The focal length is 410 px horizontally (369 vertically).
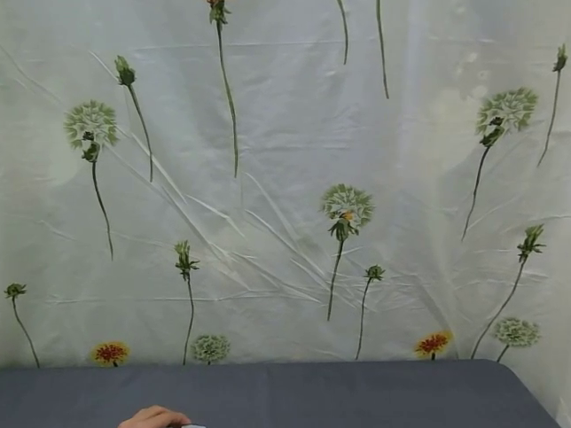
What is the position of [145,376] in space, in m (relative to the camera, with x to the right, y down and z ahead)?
(-0.262, 0.339, 0.731)

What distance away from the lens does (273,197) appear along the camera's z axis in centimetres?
66.5

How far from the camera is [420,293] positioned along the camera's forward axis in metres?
0.746

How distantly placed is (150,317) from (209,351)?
0.446 ft

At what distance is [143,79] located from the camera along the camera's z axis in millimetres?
582

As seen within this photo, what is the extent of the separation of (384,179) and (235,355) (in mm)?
447

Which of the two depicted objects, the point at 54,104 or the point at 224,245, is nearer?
the point at 54,104

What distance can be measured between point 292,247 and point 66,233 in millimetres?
372

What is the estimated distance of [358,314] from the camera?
0.757 meters

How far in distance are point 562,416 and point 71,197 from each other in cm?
86.9

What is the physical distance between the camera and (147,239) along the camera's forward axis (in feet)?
2.195

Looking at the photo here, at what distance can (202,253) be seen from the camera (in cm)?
69.0

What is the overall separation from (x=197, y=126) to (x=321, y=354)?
1.694ft

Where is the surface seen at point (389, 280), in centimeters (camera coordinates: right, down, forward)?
(18.1, 12.9, 73.2)

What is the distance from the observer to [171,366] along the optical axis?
0.761 m

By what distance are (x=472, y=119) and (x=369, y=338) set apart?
449 millimetres

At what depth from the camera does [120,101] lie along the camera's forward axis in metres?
0.590

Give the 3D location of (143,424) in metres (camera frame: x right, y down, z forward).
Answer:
(-0.179, 0.293, 0.483)

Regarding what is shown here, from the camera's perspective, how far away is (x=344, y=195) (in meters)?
0.672
